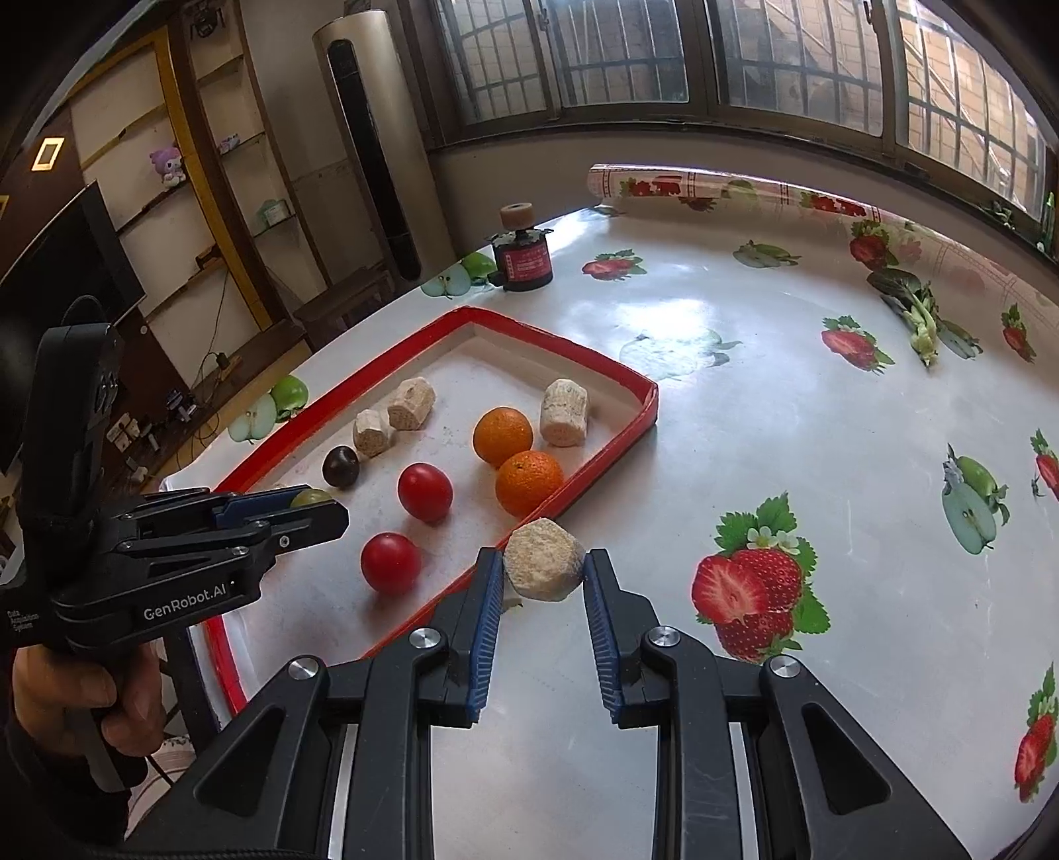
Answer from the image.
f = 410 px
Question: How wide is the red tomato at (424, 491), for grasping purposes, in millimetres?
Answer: 32 millimetres

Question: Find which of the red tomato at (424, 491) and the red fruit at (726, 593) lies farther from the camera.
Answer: The red tomato

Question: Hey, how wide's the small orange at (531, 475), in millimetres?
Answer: 36 millimetres

